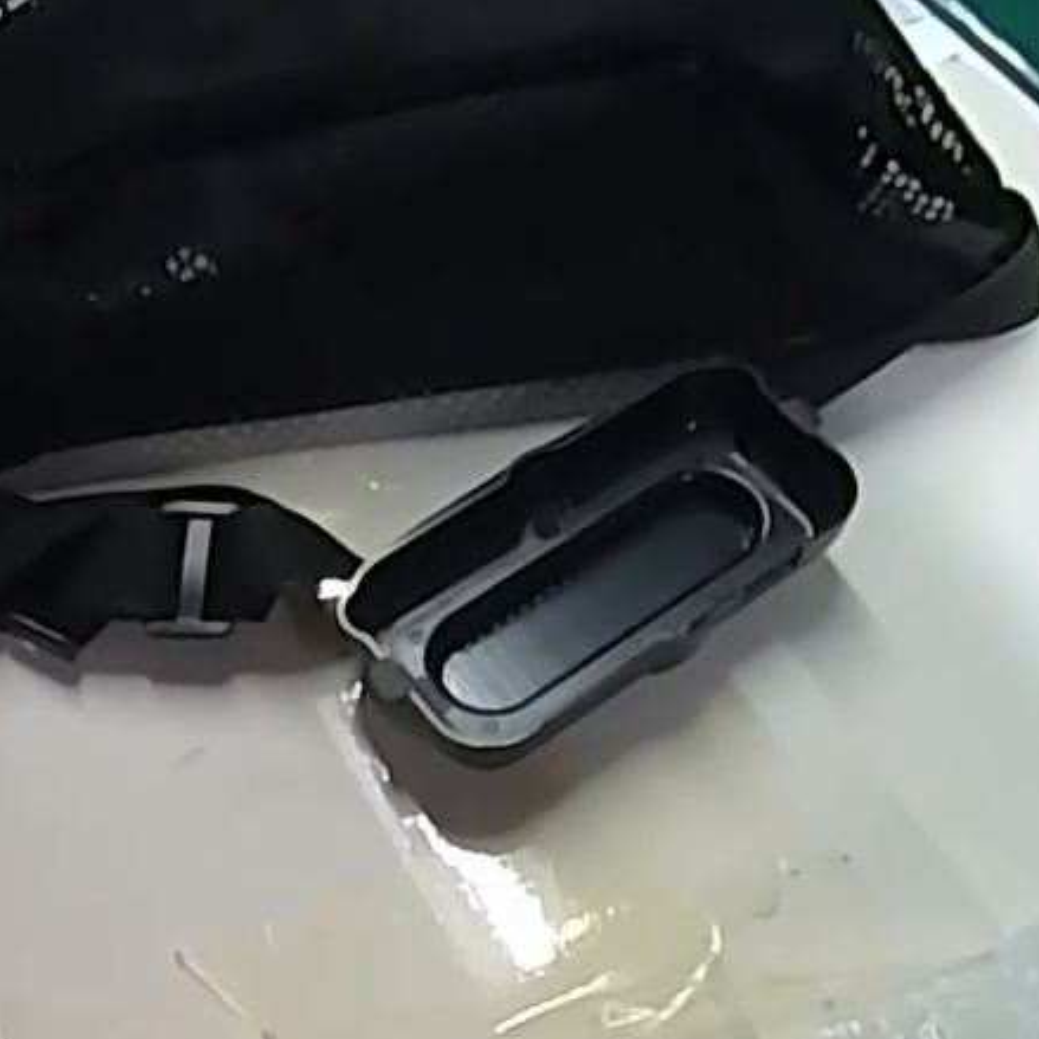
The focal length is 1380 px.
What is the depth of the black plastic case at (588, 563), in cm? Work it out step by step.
Edges: (382, 698), (806, 425)
Real size: about 11.0 cm
Size in pixels = sqrt((806 - 382)^2 + (698 - 425)^2) = 504 px
Depth = focal length * real size / size in pixels = 1380 * 11.0 / 504 = 30.1 cm
